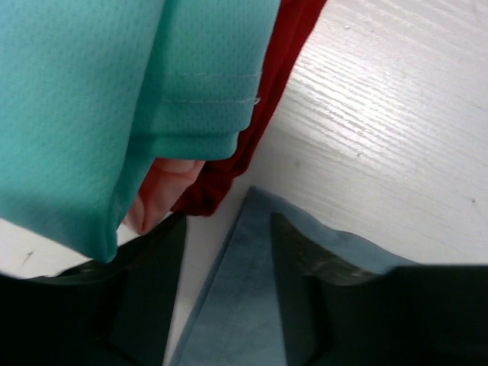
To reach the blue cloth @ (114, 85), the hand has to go left.
